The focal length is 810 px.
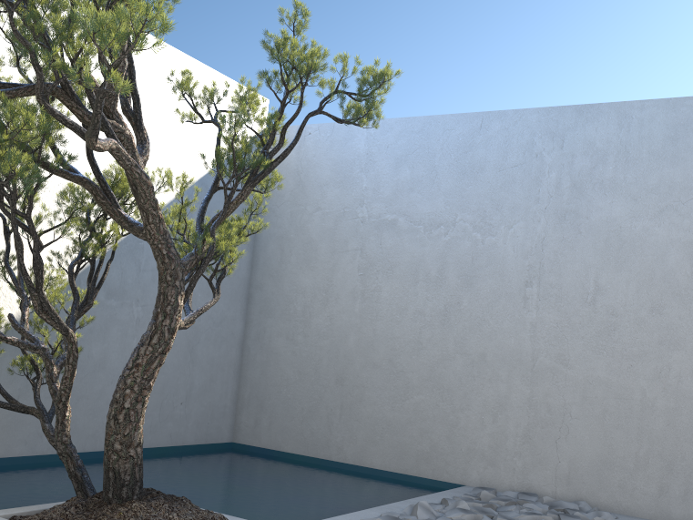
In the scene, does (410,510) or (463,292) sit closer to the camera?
(410,510)

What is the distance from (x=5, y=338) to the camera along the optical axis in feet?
12.2

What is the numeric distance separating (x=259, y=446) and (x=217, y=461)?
754mm

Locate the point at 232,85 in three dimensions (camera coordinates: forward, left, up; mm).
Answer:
(6723, 939, 1435)

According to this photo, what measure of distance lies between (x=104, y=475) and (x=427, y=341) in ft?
10.2

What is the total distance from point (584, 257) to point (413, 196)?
1408 mm

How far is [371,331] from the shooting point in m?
6.30

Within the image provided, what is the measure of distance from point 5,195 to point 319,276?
3.70 m

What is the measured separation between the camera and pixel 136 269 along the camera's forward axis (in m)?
5.81

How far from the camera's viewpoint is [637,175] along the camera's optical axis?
5.48 metres

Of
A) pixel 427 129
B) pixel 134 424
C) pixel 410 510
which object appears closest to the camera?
pixel 134 424

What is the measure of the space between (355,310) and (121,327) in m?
1.82

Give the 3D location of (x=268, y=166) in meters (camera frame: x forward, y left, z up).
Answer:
(3.85, 0.37, 0.44)

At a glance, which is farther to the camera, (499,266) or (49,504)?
(499,266)

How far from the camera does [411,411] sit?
603cm

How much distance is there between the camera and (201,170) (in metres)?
6.41

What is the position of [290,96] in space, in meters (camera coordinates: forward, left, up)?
(3.97, 0.27, 0.79)

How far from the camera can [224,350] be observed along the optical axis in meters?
6.70

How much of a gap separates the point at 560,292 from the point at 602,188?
757 mm

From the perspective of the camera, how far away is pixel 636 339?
5.32 m

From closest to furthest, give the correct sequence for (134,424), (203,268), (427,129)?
(134,424) < (203,268) < (427,129)

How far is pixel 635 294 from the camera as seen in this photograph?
17.6ft

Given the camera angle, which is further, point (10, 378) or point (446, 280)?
point (446, 280)
